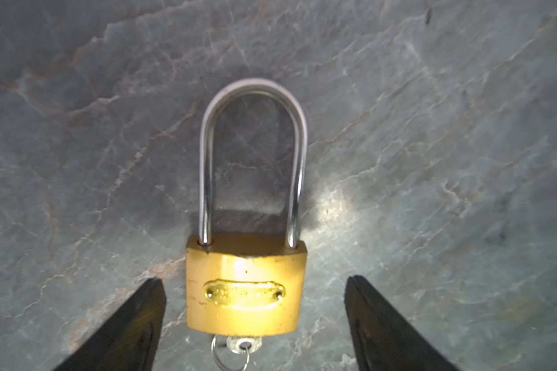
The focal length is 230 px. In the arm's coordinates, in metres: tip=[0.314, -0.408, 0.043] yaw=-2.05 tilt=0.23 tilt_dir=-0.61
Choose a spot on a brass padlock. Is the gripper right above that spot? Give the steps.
Brass padlock: pixel (244, 270)
Going straight down, the gripper lands at: (247, 273)
Error right in the image ≈ -0.001 m
Error up in the image ≈ 0.002 m
Image right, in the arm's axes = (cos(yaw), sin(yaw)) = (cos(-2.05), sin(-2.05)) = (-0.461, -0.887)
Image up, in the arm's axes = (-sin(yaw), cos(yaw)) = (0.887, -0.461)
Move = error right × image right + error up × image up = -0.001 × (-0.461, -0.887) + 0.002 × (0.887, -0.461) = (0.002, 0.000) m
Target = tip + move = (0.314, -0.408) + (0.002, 0.000) = (0.316, -0.408) m
Distance to move = √(0.002² + 0.000²) = 0.002 m
Lined up (within 0.02 m)? 0.002 < 0.02, so yes
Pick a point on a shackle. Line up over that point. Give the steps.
Shackle: pixel (268, 91)
Going straight down, the gripper lands at: (247, 273)
Error right in the image ≈ 0.010 m
Error up in the image ≈ 0.075 m
Image right, in the arm's axes = (cos(yaw), sin(yaw)) = (cos(-2.05), sin(-2.05)) = (-0.461, -0.887)
Image up, in the arm's axes = (-sin(yaw), cos(yaw)) = (0.887, -0.461)
Move = error right × image right + error up × image up = 0.010 × (-0.461, -0.887) + 0.075 × (0.887, -0.461) = (0.062, -0.043) m
Target = tip + move = (0.314, -0.408) + (0.062, -0.043) = (0.376, -0.451) m
Distance to move = √(0.062² + (-0.043)²) = 0.075 m
Lined up already (within 0.02 m)? 0.075 ≥ 0.02, so no
